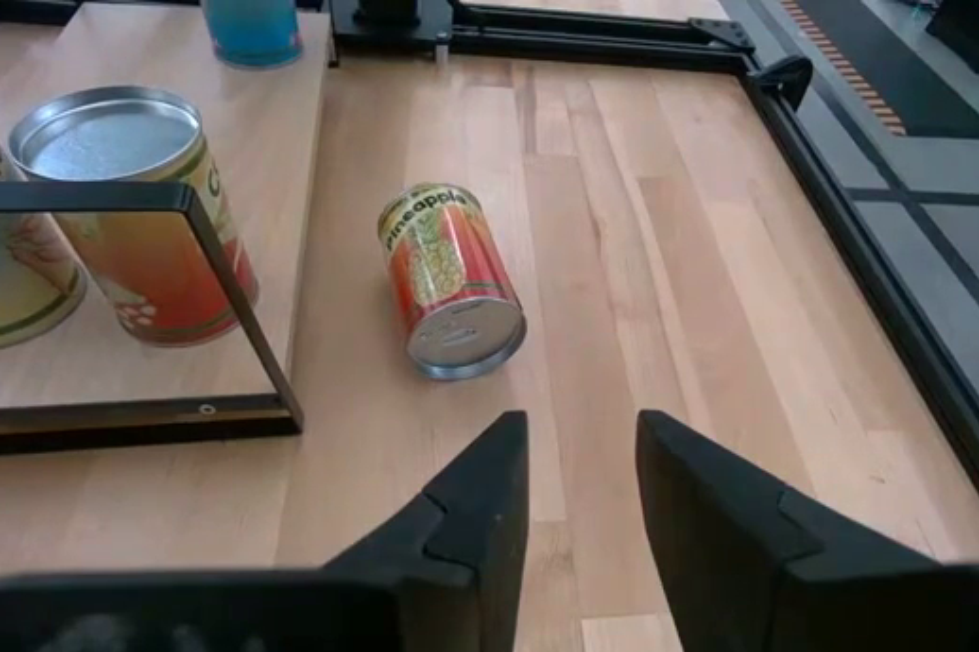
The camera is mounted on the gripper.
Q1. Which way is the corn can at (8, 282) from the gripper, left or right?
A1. I'd say left.

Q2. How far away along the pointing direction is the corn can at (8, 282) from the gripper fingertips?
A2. Roughly 16.3 centimetres.

